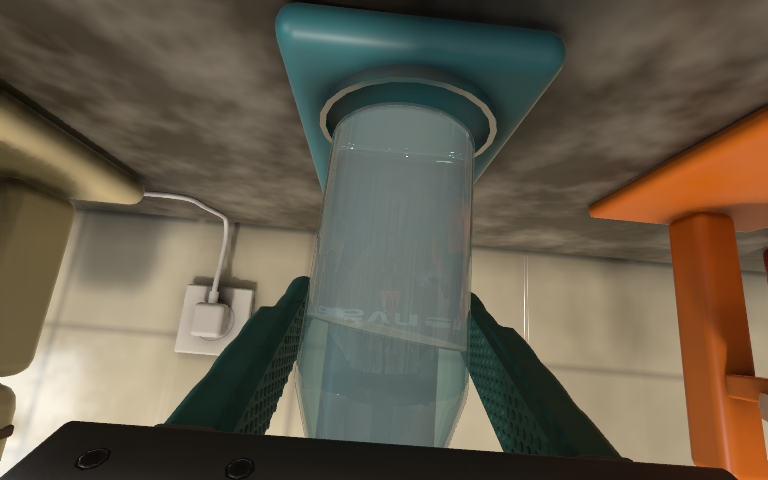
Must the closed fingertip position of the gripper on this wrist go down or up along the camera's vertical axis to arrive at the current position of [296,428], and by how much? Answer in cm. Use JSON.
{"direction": "down", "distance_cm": 19.5}

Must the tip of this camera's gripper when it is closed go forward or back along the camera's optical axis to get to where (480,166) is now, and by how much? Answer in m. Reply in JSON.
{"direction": "forward", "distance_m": 0.033}

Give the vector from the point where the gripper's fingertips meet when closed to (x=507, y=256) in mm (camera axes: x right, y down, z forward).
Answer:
(172, -12, 316)

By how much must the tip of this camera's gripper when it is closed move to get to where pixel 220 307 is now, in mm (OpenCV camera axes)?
(-196, 46, 245)

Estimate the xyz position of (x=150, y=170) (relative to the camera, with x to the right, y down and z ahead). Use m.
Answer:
(-0.216, -0.064, 0.347)

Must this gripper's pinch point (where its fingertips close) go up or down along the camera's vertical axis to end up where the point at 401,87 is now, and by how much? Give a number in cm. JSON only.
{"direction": "up", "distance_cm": 10.3}

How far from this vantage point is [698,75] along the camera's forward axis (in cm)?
17.3

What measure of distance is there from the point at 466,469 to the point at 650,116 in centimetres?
21.9

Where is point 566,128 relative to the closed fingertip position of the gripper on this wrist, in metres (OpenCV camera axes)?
(0.109, -0.102, 0.018)

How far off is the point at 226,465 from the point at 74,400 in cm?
54.2

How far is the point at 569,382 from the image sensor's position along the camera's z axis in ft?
1.597

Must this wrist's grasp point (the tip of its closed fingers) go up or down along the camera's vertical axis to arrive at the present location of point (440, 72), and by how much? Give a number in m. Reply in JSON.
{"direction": "up", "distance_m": 0.104}

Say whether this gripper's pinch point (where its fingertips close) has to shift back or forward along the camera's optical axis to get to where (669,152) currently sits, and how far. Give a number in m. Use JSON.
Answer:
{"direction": "forward", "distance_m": 0.035}

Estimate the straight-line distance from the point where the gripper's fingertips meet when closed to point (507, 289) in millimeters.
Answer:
350

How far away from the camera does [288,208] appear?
427 mm

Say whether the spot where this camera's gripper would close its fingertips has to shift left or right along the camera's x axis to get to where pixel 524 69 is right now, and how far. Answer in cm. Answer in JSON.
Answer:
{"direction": "right", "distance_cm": 5.7}

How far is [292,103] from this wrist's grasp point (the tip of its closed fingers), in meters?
0.129

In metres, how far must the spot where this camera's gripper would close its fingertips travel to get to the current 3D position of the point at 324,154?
0.103

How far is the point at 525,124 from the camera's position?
223 mm

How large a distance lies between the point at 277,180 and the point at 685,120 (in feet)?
0.979
